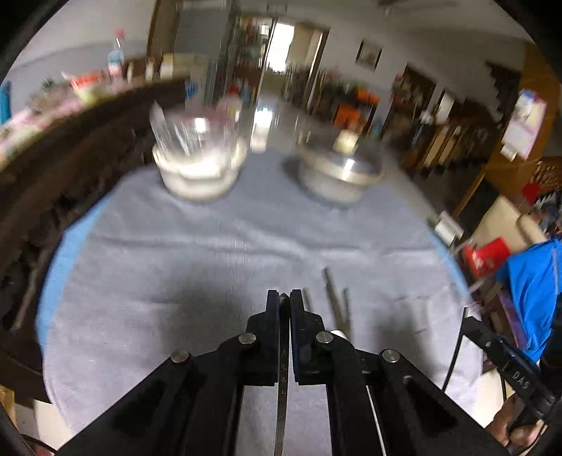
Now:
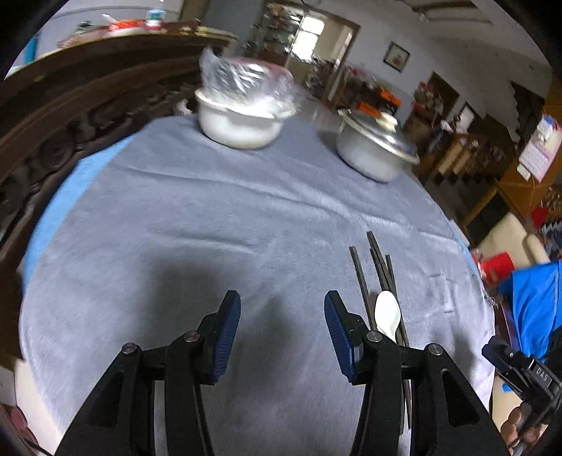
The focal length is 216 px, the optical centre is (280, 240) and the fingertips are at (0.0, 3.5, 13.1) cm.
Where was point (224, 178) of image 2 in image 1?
[185, 239]
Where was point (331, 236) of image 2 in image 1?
[285, 282]
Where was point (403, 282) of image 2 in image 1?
[361, 315]
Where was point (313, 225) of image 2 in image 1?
[266, 274]
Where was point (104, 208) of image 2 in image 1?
[92, 279]
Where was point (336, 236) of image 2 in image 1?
[290, 281]
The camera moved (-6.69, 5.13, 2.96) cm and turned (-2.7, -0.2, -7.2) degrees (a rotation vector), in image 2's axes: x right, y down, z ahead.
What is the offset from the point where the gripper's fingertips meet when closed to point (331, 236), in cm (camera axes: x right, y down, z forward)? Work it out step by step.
In image 1: (285, 282)
Lens distortion: small
With the camera's turn undone = (285, 282) rotated by (2.7, 0.2, 7.2) degrees = (281, 272)
Disparity in x = 281 − 331 = -50 px
Pixels from centre = 281 − 280 = 1 px
Depth = (focal length × move right − pixels from centre × move ahead) / disparity = (216 × (-6.69) − 1 × 2.96) / (-50) = (-1445.04 − 2.96) / (-50) = -1448 / (-50) = 29.0 cm
Right of the camera ≈ 7.0 cm
Down from the camera ≈ -0.6 cm
Offset = (right, down, depth) − fingertips = (7.0, -0.6, 29.0) − (0.0, 3.5, 13.1) = (7.0, -4.1, 15.9) cm
Is that point where the fingertips would close? no
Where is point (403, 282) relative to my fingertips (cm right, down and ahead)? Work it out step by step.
In image 1: (361, 315)
Lens distortion: too large to triangulate
Depth ≈ 27.0 cm
Right of the camera ≈ 17.6 cm
Down from the camera ≈ 6.1 cm
Offset = (right, down, depth) − fingertips = (17.6, 6.1, 27.0) − (0.0, 3.5, 13.1) = (17.6, 2.6, 13.9) cm
Is that point where the fingertips would close? no
